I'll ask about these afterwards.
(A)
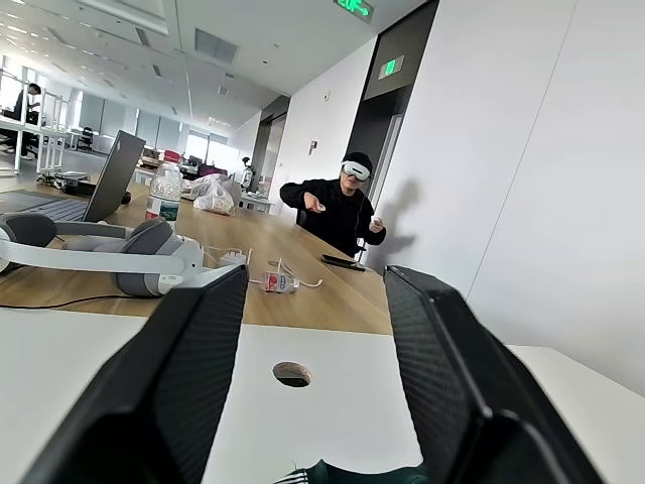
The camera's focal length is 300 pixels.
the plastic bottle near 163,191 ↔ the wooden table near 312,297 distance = 15.3 inches.
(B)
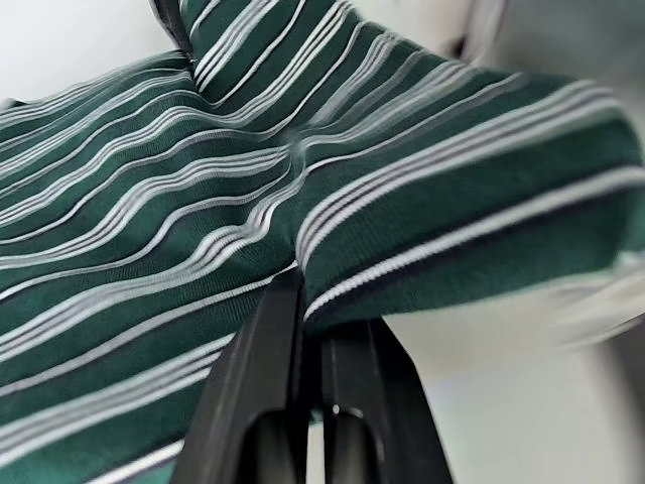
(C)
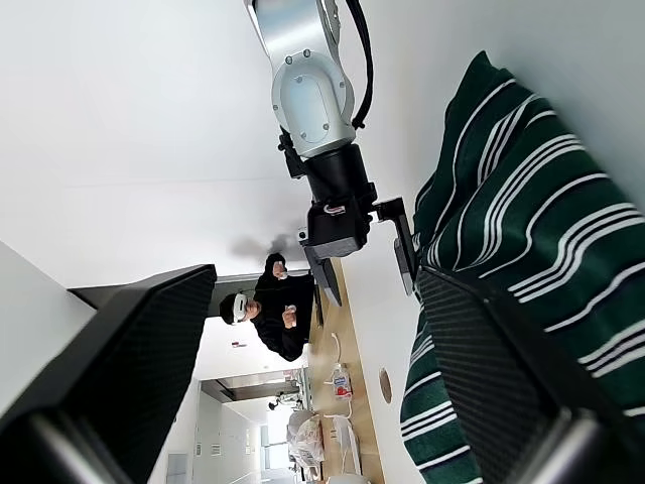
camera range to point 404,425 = 7.5 inches.
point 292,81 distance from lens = 8.8 inches.
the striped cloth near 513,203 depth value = 6.4 inches.
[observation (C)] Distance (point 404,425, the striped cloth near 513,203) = 5.7 inches.
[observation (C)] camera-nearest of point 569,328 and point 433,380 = Point 569,328.
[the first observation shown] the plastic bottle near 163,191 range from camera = 25.7 inches.
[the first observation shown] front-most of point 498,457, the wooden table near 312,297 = Point 498,457.
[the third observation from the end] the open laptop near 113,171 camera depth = 29.4 inches.
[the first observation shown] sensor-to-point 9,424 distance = 8.3 inches.
